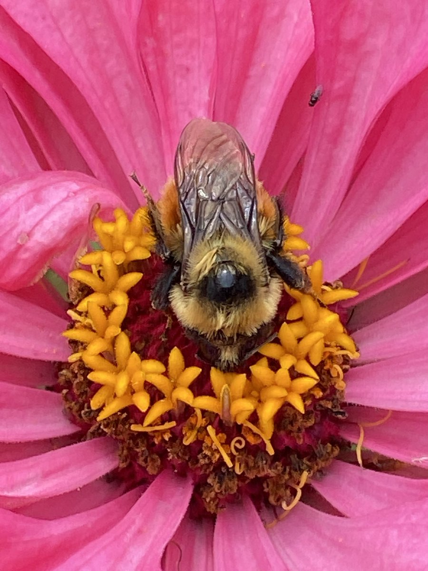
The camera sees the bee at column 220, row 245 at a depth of 8.5 centimetres.
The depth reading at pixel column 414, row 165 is 10.0 centimetres.
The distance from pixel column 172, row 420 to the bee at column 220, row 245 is 1.6 centimetres.
